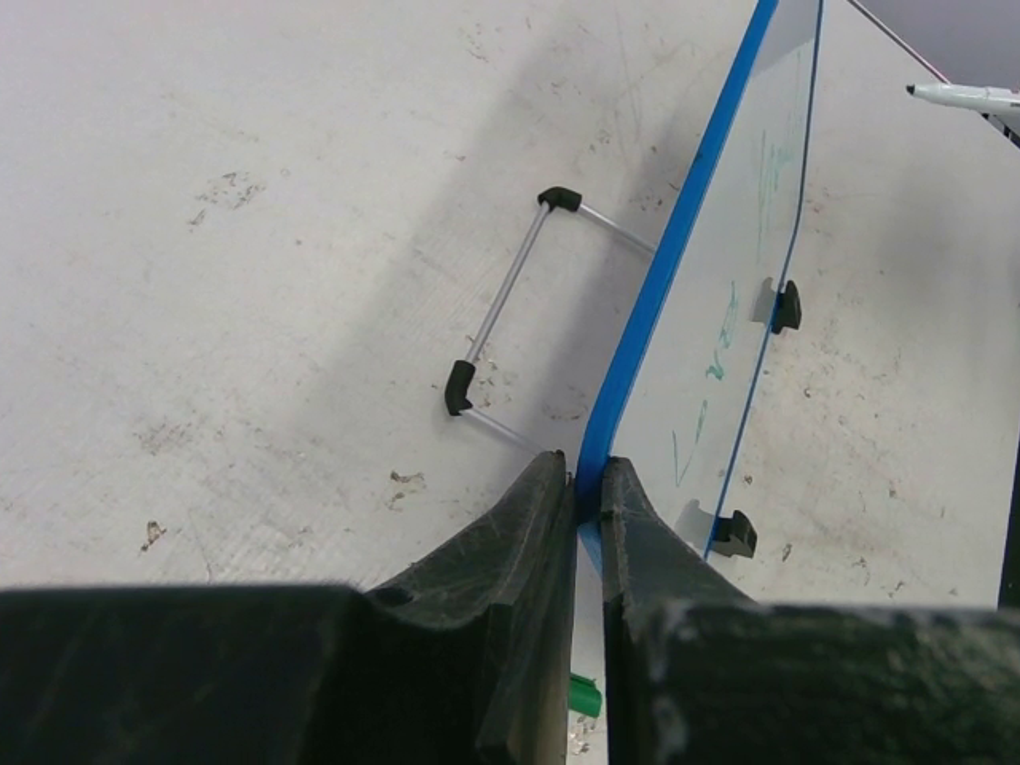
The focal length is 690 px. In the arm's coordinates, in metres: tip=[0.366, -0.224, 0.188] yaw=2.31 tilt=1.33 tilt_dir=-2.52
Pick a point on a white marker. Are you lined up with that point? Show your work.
White marker: pixel (1000, 102)
Spot straight below the gripper: (429, 581)
Error right in the image ≈ 0.174 m
Error up in the image ≈ 0.177 m
Image right, in the arm's axes = (cos(yaw), sin(yaw)) = (cos(2.31), sin(2.31)) = (-0.674, 0.739)
Image up, in the arm's axes = (-sin(yaw), cos(yaw)) = (-0.739, -0.674)
Move = error right × image right + error up × image up = 0.174 × (-0.674, 0.739) + 0.177 × (-0.739, -0.674) = (-0.248, 0.009) m
Goal = tip + move = (0.366, -0.224) + (-0.248, 0.009) = (0.118, -0.215) m
Length of the move = √((-0.248)² + 0.009²) = 0.248 m
Lined up (within 0.02 m)? 0.248 ≥ 0.02, so no
